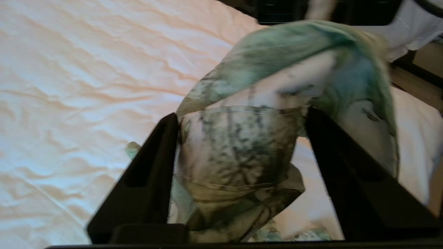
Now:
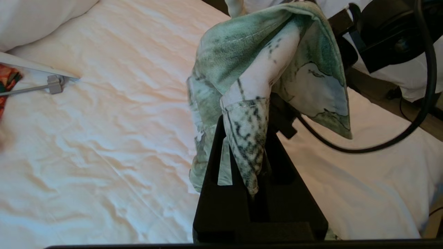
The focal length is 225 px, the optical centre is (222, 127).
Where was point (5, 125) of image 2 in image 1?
out of view
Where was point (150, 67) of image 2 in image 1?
[87, 60]
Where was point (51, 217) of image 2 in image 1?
out of view
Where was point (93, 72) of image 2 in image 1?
[11, 75]
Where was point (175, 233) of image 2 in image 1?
out of view
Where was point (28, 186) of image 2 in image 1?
out of view
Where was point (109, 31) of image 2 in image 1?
[27, 18]
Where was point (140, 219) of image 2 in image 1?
out of view
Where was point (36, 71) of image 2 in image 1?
out of view
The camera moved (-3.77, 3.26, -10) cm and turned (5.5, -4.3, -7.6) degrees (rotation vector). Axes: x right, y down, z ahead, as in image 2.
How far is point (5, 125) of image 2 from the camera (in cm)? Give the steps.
In image 1: out of view, so can't triangulate
Estimated depth ≈ 52.5 cm
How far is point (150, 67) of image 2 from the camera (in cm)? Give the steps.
In image 1: (87, 60)
Lens distortion: small
Corrected for the turn = (87, 60) rotated by (-5.5, 4.3, 7.6) degrees = (120, 70)
Disparity in x = 120 - 150 = -30 px
Pixels from centre = 120 - 222 = -102 px
Depth = (focal length · move right - pixels from centre · move ahead) / disparity = (225 · (-3.77) - (-102) · (-10)) / (-30) = (-848.25 - 1020) / (-30) = -1868.25 / (-30) = 62.3 cm
